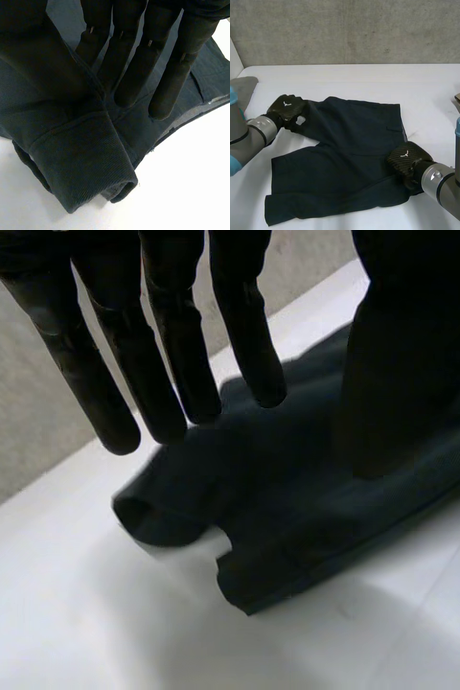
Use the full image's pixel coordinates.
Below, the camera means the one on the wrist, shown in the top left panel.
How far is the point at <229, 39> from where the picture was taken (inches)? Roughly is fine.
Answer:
Somewhere near 21 in.
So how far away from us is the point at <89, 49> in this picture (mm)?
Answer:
I'd estimate 135 mm.
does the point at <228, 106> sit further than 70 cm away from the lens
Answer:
No.
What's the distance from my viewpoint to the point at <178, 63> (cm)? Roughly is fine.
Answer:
Depth: 12 cm.
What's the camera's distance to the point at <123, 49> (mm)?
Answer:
Estimated at 137 mm.
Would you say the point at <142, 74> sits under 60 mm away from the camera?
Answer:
No.
